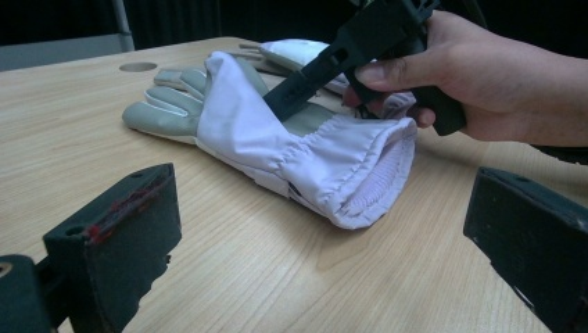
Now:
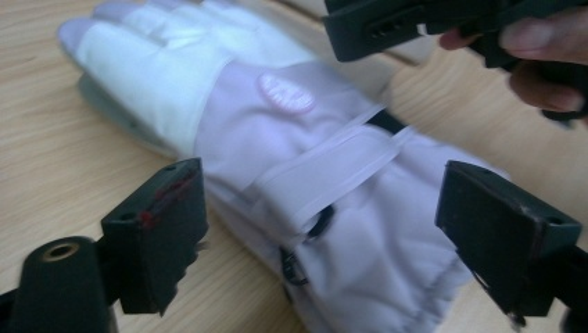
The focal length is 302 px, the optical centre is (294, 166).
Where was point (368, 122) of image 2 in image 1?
moved
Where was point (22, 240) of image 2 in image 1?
[57, 220]
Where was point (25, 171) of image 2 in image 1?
[56, 179]
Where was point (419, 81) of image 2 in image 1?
hidden
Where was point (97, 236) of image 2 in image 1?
hidden
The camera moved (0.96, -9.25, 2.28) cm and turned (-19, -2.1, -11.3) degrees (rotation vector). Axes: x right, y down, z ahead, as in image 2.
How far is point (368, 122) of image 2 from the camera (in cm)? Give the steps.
In image 1: it moved, so can't triangulate
Depth ≈ 15.0 cm
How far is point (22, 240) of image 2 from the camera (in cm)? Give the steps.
In image 1: (57, 220)
Lens distortion: small
Corrected for the turn = (57, 220) rotated by (19, 2.1, 11.3) degrees = (74, 73)
Disparity in y = 73 - 240 = -167 px
Pixels from centre = 73 - 166 = -93 px
Depth = (focal length × move down - pixels from centre × move ahead) / disparity = (302 × (-9.25) - (-93) × 2.28) / (-167) = (-2793.5 - (-212.04)) / (-167) = -2581.46 / (-167) = 15.5 cm
